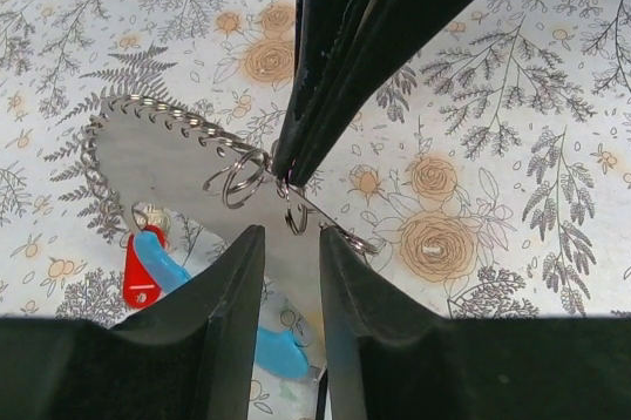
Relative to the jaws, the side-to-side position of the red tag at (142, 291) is 84 mm left.
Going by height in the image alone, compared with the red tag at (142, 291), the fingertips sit higher.
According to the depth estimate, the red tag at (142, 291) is 252 mm from the camera.
